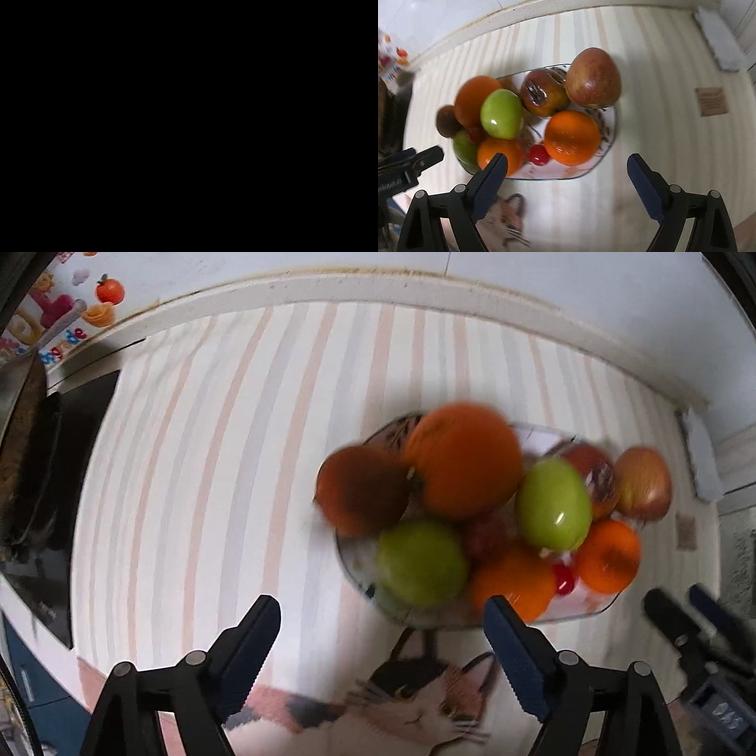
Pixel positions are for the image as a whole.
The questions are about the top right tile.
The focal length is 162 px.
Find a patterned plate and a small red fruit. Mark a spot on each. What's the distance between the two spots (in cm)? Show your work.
Patterned plate: pixel (609, 142), depth ≈ 18.1 cm
Small red fruit: pixel (538, 155), depth ≈ 19.2 cm
Gap in the image plane ≈ 8.6 cm
Depth gap = 19.2 − 18.1 = 1.1 cm
Total distance = √(gap in the image plane² + depth gap²) = √(8.6² + 1.1²) = 8.7 cm
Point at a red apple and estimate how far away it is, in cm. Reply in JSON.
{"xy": [594, 78], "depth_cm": 14.3}
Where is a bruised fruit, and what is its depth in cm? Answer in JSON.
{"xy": [543, 95], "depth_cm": 17.1}
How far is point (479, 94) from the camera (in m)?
0.187
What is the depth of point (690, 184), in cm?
16.0
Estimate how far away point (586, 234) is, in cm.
17.3
